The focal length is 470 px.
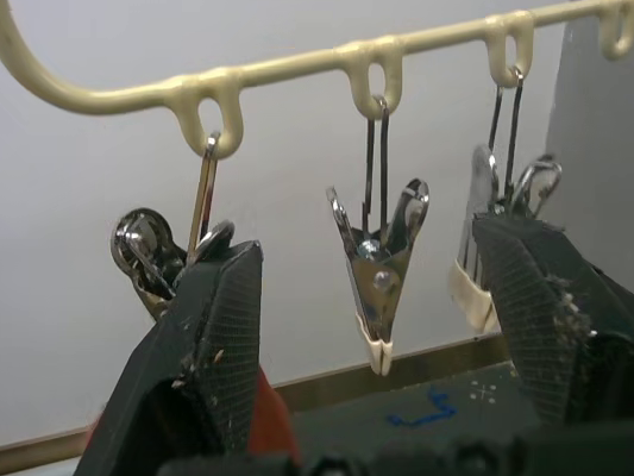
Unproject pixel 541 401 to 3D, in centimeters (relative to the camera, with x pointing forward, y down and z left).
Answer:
(7.6, 2.7, -3.7)

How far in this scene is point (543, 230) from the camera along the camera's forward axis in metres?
0.083

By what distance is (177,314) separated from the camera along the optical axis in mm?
75

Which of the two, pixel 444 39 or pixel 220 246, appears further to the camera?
pixel 444 39

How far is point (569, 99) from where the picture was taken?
2.392 feet

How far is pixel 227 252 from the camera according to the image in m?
0.103

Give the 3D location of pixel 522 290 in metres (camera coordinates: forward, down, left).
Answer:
(0.079, 0.009, -0.035)

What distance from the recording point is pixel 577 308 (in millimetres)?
66

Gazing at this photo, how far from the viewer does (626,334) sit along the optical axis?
62mm

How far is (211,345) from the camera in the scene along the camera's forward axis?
71 mm

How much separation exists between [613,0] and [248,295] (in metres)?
0.160

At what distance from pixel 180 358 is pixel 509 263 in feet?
0.190

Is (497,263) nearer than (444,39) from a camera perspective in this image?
Yes

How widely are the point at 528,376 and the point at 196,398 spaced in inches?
2.14

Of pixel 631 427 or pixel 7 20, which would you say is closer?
pixel 631 427

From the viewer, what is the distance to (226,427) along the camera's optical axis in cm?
7.3

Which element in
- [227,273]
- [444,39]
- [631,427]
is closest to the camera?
[631,427]

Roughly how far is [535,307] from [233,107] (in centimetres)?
10.0

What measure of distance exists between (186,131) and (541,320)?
105 millimetres

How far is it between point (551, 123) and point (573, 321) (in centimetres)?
81.0

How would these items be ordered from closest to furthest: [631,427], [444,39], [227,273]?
[631,427] < [227,273] < [444,39]

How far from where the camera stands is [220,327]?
75mm

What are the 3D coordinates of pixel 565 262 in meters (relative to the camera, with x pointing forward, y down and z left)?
(0.074, 0.004, -0.040)
